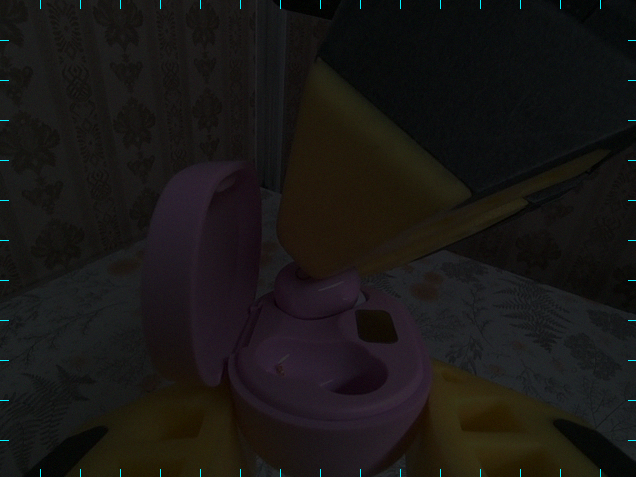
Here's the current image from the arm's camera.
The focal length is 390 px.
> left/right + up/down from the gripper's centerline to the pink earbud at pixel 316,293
Left 0.3 centimeters; up 2.2 centimeters
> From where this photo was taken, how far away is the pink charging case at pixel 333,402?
6.1 centimeters
